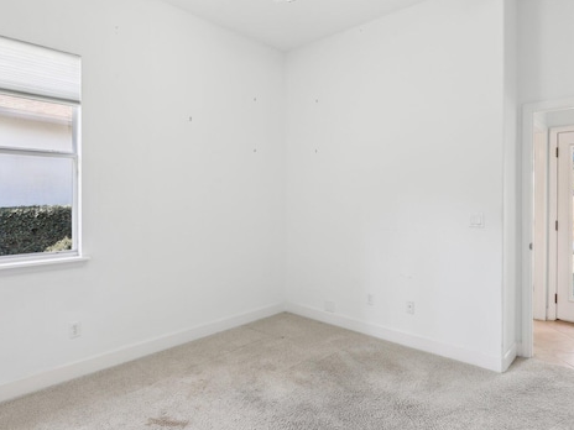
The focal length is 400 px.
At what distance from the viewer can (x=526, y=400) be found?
8.90 ft

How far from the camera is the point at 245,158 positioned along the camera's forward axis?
4.31 meters

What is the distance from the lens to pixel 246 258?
4.37 metres

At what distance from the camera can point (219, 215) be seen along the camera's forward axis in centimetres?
408

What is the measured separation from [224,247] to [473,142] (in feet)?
8.23

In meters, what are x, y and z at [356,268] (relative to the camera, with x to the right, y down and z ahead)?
(0.71, 0.54, 4.12)

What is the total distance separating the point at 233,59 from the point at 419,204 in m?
2.37

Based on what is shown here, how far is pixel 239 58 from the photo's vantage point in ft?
13.7

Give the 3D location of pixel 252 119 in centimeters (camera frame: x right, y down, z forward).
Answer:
(-37, -105, 436)

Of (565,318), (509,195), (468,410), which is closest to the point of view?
(468,410)

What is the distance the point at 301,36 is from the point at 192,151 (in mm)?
1721

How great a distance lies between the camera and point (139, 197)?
11.2ft

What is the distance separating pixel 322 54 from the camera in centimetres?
429

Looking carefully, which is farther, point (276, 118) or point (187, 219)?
point (276, 118)

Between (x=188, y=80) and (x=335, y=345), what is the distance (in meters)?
2.81

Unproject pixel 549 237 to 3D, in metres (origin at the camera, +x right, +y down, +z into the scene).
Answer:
(2.89, 0.25, 4.40)

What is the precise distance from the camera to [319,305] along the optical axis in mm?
4465

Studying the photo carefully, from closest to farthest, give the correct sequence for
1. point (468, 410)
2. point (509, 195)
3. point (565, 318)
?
point (468, 410)
point (509, 195)
point (565, 318)

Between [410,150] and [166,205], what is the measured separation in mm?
2260

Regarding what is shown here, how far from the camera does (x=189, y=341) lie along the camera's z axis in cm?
381

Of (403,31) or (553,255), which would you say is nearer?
(403,31)

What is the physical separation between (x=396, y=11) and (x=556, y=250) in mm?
3065

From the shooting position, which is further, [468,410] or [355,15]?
[355,15]
